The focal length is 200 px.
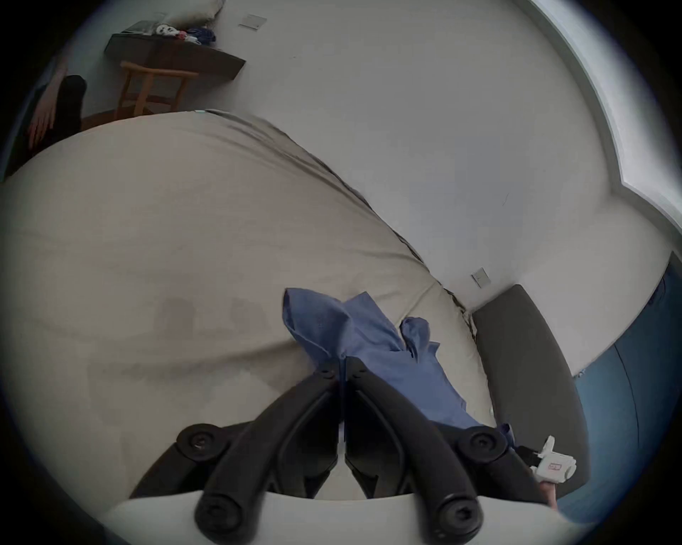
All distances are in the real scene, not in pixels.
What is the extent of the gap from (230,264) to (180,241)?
90 millimetres

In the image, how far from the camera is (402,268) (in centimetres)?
85.2

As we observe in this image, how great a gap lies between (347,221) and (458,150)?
737 millimetres

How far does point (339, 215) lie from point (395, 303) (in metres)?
0.361

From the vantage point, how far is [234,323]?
24.3 centimetres

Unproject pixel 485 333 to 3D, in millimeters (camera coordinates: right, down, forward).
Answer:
(1018, 429, 1155)

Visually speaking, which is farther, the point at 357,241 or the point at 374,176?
the point at 374,176

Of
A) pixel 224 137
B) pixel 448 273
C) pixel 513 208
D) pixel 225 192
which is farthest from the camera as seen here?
pixel 448 273

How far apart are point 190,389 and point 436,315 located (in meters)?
0.889

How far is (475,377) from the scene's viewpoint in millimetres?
775

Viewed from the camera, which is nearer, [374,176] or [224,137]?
[224,137]

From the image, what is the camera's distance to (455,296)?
132.1cm

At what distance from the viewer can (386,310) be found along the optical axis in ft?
1.760

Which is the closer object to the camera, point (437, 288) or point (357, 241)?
point (357, 241)

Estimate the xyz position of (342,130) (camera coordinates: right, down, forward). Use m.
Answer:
(0.004, -0.716, 0.849)

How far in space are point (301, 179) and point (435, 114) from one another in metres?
0.752

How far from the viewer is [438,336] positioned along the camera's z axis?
2.308 ft

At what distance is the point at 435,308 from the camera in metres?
0.871

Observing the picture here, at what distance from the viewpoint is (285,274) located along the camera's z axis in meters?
0.362

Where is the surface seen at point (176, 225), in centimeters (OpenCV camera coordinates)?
(-26.4, -7.7, 24.7)

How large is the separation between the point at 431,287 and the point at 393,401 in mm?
1082

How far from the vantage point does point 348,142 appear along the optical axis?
881 millimetres

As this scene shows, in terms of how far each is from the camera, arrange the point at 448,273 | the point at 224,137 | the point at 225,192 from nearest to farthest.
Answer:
the point at 225,192 → the point at 224,137 → the point at 448,273
